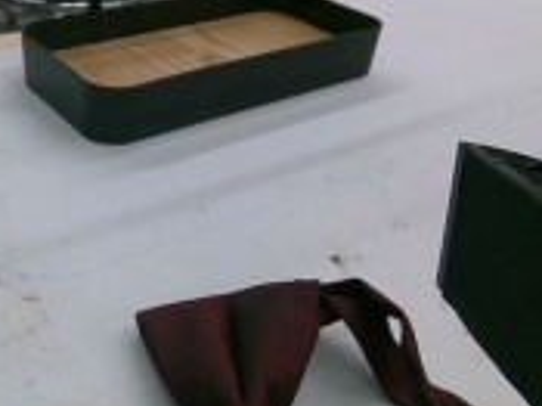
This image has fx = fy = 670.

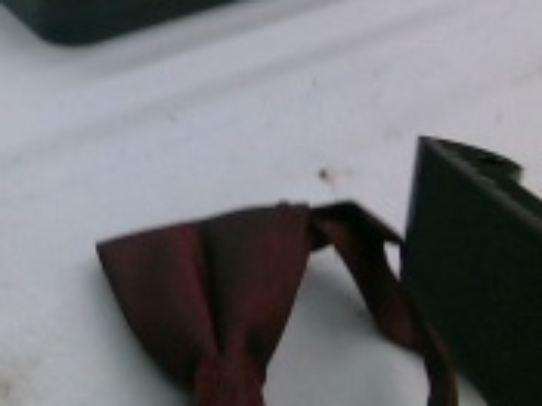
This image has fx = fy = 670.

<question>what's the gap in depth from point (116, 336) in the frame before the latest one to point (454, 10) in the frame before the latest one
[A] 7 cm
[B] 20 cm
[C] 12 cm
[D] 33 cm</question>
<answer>[D] 33 cm</answer>
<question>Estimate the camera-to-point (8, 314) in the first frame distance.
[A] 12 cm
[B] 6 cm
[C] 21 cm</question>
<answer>[C] 21 cm</answer>
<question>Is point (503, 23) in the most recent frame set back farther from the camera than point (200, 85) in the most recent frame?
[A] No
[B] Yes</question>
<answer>[B] Yes</answer>
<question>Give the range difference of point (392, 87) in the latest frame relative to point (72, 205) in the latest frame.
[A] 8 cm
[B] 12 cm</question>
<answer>[A] 8 cm</answer>
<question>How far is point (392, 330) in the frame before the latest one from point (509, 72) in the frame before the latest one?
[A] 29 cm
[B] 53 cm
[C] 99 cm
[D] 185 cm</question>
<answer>[A] 29 cm</answer>
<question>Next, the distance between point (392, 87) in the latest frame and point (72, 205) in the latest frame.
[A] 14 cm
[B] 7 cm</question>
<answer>[A] 14 cm</answer>
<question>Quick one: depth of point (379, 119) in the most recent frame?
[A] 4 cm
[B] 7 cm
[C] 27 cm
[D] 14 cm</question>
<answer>[C] 27 cm</answer>
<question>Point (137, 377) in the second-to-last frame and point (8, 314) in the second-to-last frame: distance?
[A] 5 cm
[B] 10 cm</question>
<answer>[A] 5 cm</answer>
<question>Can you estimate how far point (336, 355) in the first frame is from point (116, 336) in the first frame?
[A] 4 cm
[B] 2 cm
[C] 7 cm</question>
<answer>[C] 7 cm</answer>
